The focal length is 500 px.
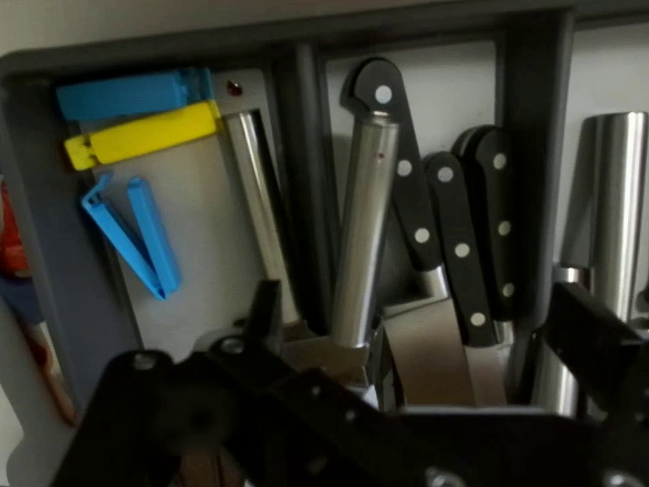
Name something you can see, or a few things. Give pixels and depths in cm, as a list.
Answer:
- divider [316,203]: 22.2 cm
- black-handled knife [412,203]: 22.9 cm
- utensil tray [76,256]: 21.0 cm

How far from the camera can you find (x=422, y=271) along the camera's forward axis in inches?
9.51

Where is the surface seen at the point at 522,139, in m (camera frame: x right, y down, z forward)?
(0.091, -0.048, 0.231)

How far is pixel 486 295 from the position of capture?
258mm

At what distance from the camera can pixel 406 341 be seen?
0.838ft

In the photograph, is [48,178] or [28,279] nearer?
[48,178]

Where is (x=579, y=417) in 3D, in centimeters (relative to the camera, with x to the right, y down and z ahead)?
(13.8, 9.4, 27.0)

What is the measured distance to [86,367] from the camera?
0.22 m

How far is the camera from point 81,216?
214 mm

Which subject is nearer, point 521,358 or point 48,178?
point 48,178

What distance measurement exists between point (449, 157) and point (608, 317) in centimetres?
11.8

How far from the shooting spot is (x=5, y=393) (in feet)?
0.85

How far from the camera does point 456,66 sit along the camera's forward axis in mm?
230

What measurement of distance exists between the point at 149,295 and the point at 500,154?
18.2 centimetres

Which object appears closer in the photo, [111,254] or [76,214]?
[76,214]

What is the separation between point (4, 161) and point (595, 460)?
19.1cm

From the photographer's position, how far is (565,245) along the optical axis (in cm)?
27.0

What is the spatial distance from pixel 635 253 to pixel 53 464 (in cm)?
32.5
